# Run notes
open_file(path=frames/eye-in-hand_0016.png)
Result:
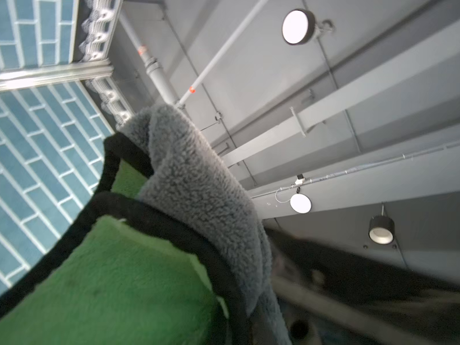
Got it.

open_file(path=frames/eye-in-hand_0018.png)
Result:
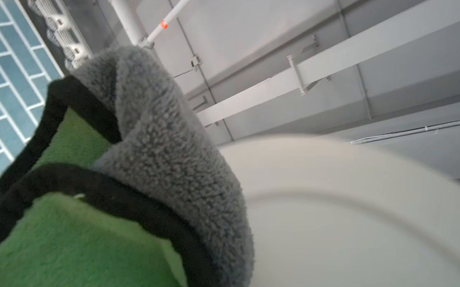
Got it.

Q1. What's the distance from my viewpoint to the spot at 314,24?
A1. approx. 1.91 m

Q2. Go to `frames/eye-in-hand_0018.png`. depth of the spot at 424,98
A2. approx. 1.75 m

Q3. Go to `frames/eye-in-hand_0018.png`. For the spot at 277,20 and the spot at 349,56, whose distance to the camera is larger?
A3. the spot at 277,20

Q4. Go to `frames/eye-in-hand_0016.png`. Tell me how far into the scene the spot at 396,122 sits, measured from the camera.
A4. approx. 1.61 m

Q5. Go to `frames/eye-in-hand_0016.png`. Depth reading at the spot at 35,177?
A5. approx. 0.54 m

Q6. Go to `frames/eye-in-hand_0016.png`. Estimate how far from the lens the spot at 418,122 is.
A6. approx. 1.53 m

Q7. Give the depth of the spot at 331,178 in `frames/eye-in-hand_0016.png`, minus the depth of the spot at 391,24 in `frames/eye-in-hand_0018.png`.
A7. 0.35 m

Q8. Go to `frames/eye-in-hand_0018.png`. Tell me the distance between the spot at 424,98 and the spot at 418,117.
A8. approx. 0.18 m

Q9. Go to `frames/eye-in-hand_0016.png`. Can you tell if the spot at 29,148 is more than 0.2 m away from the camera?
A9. yes

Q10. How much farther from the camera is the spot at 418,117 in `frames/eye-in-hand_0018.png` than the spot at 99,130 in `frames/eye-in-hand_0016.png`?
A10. 0.98 m

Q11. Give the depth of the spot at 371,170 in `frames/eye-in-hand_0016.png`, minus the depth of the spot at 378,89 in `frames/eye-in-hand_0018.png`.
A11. -0.30 m

